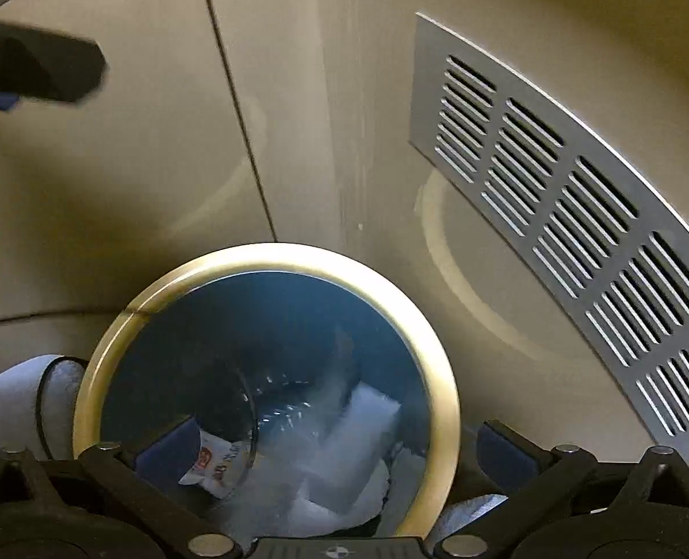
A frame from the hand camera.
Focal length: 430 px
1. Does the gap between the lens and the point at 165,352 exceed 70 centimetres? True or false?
false
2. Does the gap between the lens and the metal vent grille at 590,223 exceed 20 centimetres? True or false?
false
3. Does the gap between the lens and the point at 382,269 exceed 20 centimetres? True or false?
true
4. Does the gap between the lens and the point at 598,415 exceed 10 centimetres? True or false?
true
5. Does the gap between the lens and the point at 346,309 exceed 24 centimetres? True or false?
true
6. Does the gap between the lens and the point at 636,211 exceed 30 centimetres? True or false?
false
